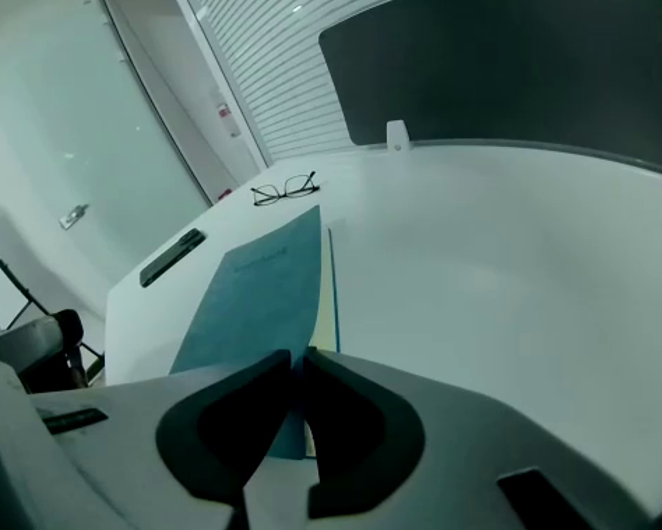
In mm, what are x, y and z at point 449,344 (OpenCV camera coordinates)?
(73, 50, 123)

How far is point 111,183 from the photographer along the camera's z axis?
0.792 m

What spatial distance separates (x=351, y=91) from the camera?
316 millimetres

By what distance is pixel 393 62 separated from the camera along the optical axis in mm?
245

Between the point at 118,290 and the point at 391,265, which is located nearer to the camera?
the point at 391,265

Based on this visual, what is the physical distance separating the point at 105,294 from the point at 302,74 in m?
1.872

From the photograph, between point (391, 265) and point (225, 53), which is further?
point (225, 53)

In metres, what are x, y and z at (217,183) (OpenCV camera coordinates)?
(-0.970, -0.692, 1.558)

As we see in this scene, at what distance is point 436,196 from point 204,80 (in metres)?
2.064

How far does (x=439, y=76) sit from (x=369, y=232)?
0.893 ft

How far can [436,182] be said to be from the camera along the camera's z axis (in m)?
0.248

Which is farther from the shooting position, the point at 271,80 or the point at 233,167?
the point at 233,167

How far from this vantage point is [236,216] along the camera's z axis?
374 mm

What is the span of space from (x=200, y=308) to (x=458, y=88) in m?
0.452

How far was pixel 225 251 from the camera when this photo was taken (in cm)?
28.5

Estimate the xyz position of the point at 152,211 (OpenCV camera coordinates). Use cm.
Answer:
(-115.0, -32.6, 105.0)

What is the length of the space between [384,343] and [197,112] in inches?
78.84

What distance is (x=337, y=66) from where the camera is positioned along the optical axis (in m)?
0.289

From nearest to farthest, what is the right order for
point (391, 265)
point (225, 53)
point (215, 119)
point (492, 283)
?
point (492, 283) < point (391, 265) < point (225, 53) < point (215, 119)

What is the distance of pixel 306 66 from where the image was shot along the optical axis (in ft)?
1.167

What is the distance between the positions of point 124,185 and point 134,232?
0.314 m

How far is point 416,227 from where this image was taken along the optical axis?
0.204m

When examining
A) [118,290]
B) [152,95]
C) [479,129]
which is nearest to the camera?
[479,129]
